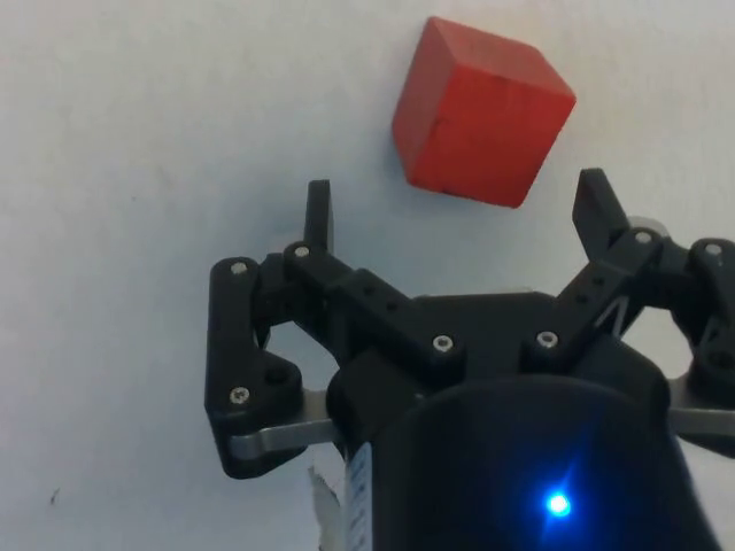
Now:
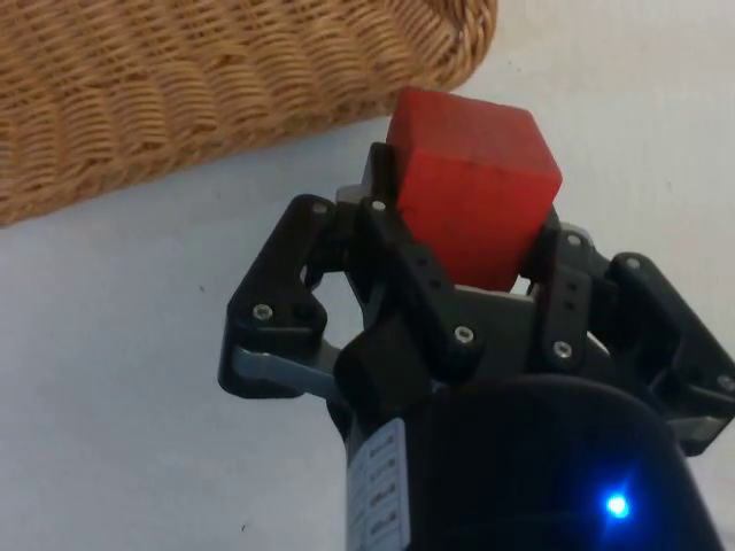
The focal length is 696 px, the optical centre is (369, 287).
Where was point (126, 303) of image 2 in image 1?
out of view
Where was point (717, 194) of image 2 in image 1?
out of view
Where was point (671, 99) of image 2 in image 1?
out of view
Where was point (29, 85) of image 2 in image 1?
out of view
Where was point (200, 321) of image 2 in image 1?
out of view
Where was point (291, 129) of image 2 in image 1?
out of view
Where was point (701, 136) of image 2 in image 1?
out of view
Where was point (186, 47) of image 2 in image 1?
out of view
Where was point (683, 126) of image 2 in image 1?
out of view
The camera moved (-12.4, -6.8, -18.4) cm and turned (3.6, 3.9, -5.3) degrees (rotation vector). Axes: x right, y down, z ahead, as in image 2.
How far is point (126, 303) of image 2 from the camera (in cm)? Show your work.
Match in image 1: out of view, so can't triangulate
Depth ~ 43.9 cm
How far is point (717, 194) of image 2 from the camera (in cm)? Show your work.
Match in image 1: out of view, so can't triangulate
Depth ~ 44.3 cm
